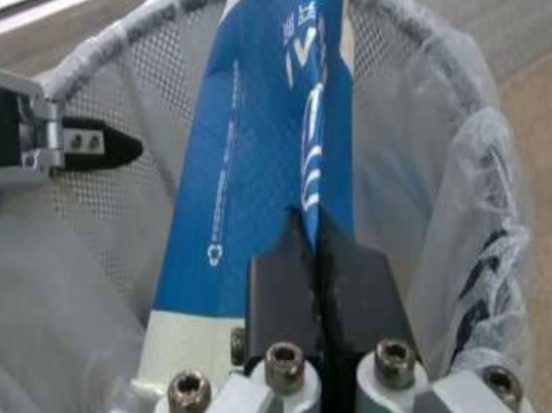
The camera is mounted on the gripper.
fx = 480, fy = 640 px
Less than 32 centimetres between the lens and pixel (15,247)? -> yes
Quick one: depth of pixel (441,402)? -> 7.3 centimetres
Give me the depth of pixel (439,76). -> 22.3 centimetres
Tell me which of pixel (36,191) and pixel (150,221) is more distant from the lens. -> pixel (150,221)
How far is pixel (397,75) from me, looking through this camera? -> 24.4 centimetres
Straight-line distance, pixel (441,402) to pixel (150,221)? -> 23.6 centimetres
Next, the distance between pixel (397,75) and pixel (371,338). -> 16.9 centimetres
Depth reading at pixel (371,338)? -> 9.5 centimetres
